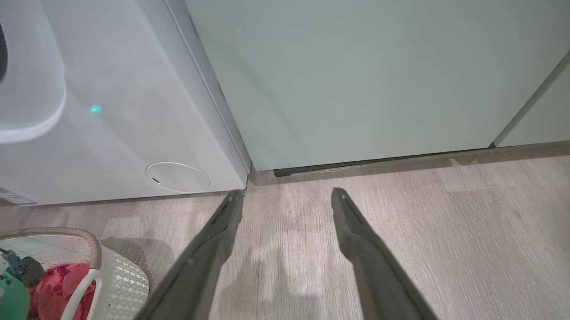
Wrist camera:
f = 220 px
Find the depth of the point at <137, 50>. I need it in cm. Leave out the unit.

19.8

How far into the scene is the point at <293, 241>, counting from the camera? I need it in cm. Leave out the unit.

39.3

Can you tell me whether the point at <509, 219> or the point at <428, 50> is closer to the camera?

point at <428, 50>

